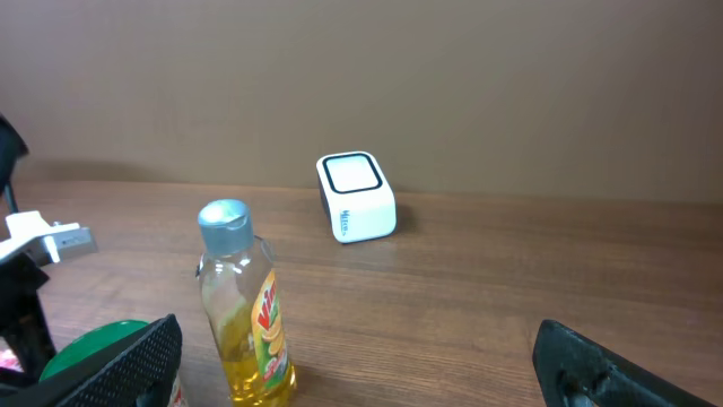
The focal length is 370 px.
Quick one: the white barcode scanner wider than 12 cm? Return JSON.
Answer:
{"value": false}
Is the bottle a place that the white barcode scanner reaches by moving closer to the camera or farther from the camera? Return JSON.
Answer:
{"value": "closer"}
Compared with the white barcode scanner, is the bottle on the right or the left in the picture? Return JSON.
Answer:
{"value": "left"}
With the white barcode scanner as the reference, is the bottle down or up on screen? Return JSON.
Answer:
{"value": "down"}
